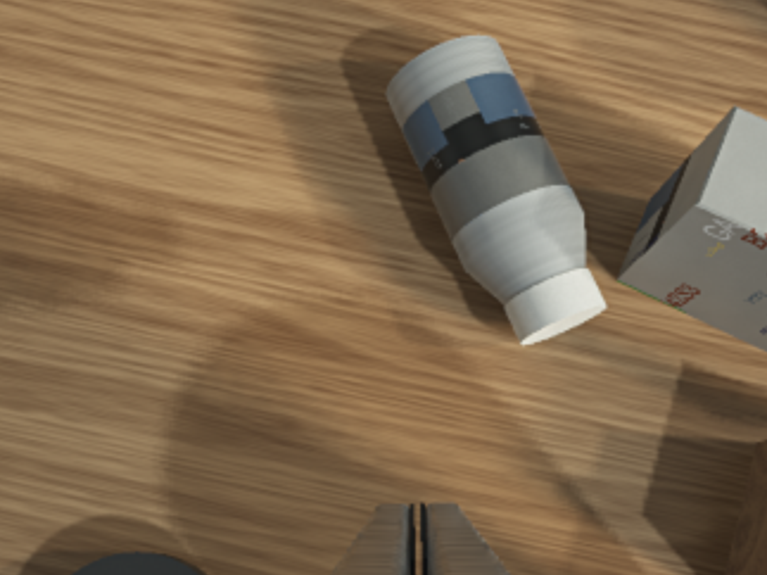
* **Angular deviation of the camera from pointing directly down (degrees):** 17
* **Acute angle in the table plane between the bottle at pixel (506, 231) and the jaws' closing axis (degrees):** 69
